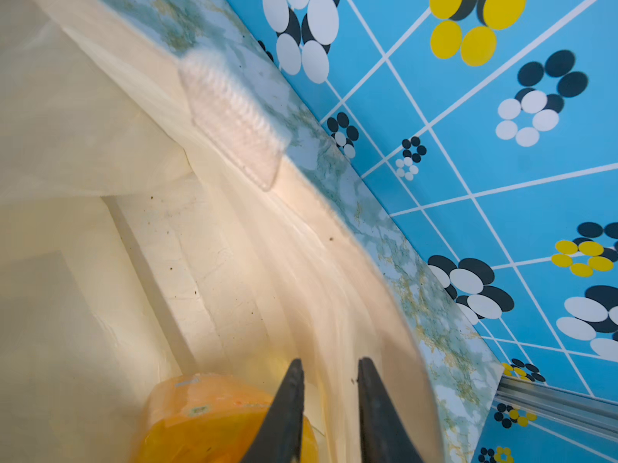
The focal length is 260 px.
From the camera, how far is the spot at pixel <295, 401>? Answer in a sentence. Its depth is about 7.2 centimeters.
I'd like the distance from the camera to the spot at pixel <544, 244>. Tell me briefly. 32.9 centimeters or so.
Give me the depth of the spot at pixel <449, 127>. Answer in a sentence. It's roughly 32.6 centimeters from the lens.
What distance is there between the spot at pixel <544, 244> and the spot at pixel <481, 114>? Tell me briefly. 18.6 centimeters
